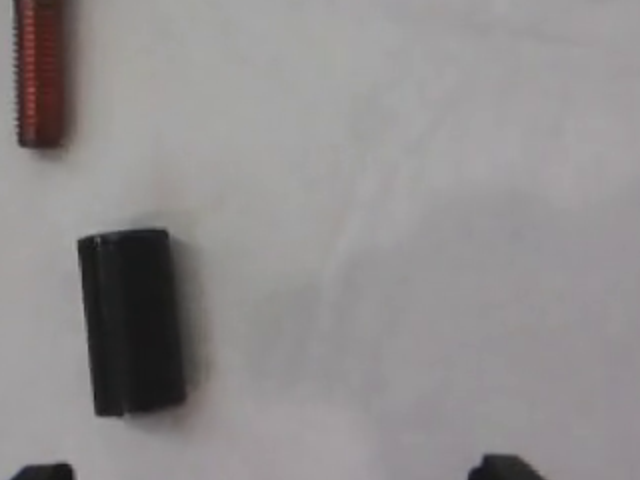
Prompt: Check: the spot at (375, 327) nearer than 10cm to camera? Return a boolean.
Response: False

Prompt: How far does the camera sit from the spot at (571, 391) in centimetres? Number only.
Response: 19.7

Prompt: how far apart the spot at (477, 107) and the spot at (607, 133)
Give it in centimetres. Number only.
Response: 2.6

